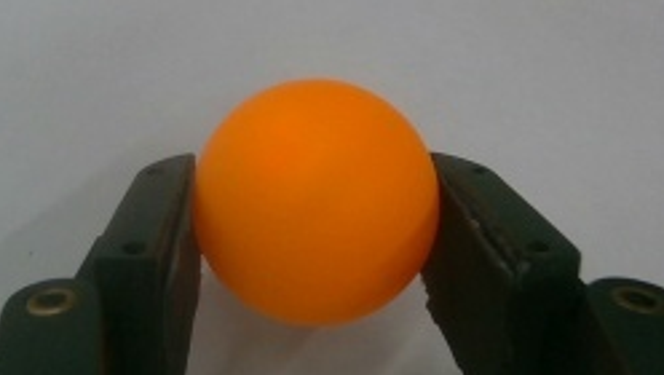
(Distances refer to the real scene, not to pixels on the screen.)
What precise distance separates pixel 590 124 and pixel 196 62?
0.108 metres

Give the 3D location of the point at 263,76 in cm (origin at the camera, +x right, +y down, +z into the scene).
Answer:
(-1.8, -3.0, 15.3)

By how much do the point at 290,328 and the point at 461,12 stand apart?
0.368ft

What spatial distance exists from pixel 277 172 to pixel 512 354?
36 mm

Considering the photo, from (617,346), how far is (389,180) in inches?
1.21

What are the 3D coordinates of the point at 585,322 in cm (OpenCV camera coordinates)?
(2.8, 1.5, 7.1)

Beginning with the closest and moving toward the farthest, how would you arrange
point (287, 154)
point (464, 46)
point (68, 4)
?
1. point (287, 154)
2. point (68, 4)
3. point (464, 46)

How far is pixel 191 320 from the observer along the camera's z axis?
0.089 meters

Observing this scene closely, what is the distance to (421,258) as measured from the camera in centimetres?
8.6

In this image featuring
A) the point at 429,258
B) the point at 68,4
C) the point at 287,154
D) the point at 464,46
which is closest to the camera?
the point at 287,154

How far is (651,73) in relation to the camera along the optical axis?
183 millimetres

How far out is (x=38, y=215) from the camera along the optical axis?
0.120m

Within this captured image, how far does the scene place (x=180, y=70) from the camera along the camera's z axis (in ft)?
0.485

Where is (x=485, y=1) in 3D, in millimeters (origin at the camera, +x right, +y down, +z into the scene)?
(47, -58, 186)

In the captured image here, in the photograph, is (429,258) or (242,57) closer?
(429,258)

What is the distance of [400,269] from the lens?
82mm

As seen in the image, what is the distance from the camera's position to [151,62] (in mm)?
147

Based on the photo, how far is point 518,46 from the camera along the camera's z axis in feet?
0.582

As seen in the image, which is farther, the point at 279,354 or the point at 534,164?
the point at 534,164

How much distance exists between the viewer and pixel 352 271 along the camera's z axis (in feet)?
0.253

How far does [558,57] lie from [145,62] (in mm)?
119

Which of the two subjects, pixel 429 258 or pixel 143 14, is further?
pixel 143 14
